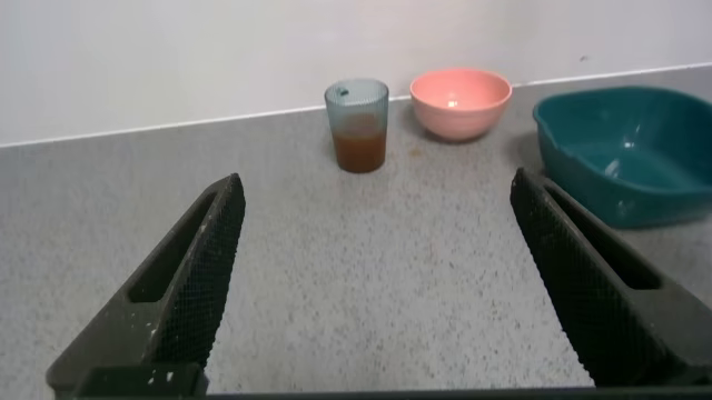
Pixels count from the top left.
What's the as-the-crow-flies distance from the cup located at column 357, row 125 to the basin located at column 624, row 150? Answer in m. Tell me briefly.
Approximately 0.372 m.
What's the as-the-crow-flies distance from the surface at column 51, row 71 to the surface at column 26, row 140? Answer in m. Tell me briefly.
Approximately 0.164 m.
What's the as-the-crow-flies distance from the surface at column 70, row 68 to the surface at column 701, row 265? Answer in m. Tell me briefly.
Approximately 0.904 m.
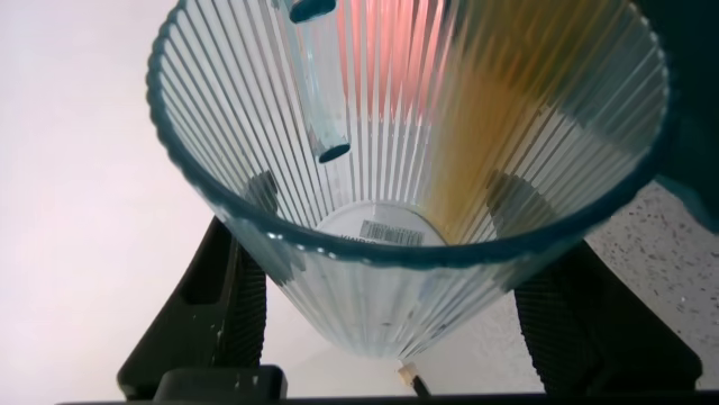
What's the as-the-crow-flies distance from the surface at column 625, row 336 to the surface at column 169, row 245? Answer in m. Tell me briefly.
Approximately 0.542 m.
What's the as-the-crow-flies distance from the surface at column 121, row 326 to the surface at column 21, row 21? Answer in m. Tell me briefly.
Approximately 0.465 m.
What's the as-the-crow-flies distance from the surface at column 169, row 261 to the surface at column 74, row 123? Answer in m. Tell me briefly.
Approximately 0.234 m.
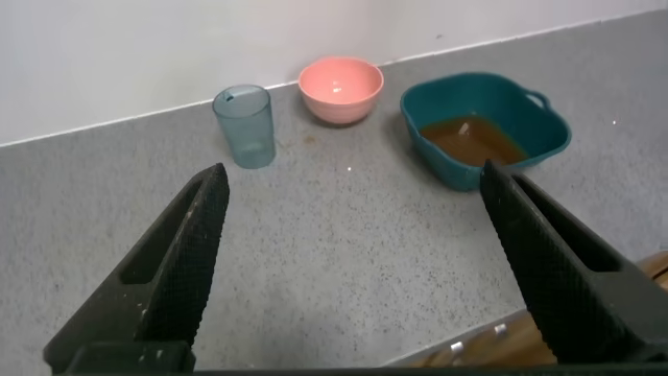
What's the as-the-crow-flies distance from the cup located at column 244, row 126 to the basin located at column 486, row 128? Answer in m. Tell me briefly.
Approximately 0.405 m.
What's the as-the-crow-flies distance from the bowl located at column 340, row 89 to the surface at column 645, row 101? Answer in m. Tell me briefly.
Approximately 0.585 m.
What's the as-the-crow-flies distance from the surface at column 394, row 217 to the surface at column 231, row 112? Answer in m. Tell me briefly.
Approximately 0.297 m.
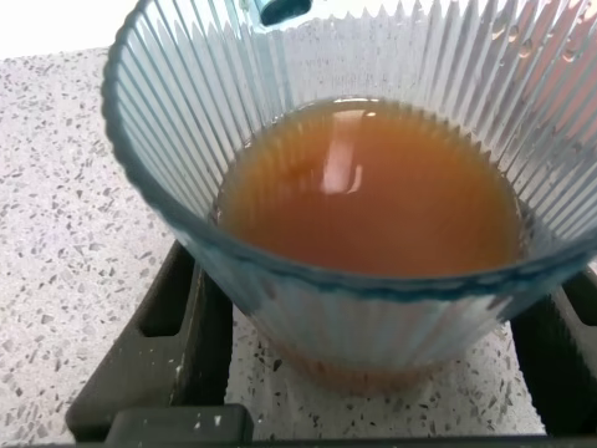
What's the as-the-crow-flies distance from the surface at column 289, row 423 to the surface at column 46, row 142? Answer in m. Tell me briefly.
Approximately 0.184 m.
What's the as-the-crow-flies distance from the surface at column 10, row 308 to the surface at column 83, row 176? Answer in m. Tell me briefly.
Approximately 0.066 m.
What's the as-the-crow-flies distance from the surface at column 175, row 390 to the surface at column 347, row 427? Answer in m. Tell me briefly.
Approximately 0.078 m.
